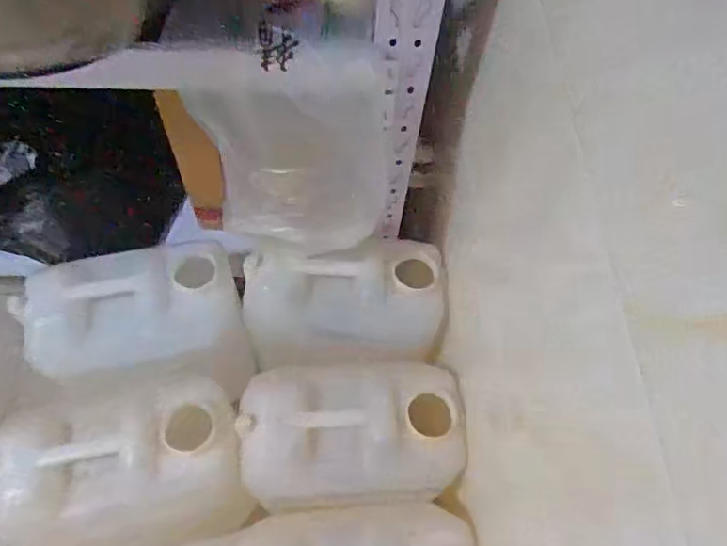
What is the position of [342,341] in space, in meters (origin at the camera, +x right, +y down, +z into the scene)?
(-0.038, 0.125, 1.064)

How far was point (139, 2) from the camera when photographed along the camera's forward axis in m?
0.692

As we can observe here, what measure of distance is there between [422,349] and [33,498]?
66.9 cm

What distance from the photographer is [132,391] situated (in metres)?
0.991

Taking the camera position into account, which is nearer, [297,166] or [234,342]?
[297,166]

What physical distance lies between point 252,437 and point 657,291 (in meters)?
0.622

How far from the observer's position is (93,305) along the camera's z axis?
100.0 centimetres

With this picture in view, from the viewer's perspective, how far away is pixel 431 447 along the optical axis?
0.883 metres

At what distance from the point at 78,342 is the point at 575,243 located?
820 mm

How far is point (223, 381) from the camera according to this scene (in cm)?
113.3

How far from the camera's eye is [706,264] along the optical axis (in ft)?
2.408

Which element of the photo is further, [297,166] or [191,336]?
[191,336]

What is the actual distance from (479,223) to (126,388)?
0.656 m

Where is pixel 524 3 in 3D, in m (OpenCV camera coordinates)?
(0.210, -0.352, 0.757)

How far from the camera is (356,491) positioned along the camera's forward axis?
899 mm

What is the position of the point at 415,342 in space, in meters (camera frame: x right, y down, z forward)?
(0.095, 0.127, 1.067)

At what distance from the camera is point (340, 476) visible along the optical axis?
0.909m

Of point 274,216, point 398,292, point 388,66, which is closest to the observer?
point 388,66

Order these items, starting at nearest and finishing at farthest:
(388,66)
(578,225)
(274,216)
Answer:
(388,66) → (578,225) → (274,216)

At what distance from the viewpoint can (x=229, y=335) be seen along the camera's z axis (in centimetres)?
112.9

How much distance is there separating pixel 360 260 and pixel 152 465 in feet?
1.542

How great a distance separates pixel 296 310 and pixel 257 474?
0.945 ft

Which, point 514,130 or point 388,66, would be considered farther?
point 514,130
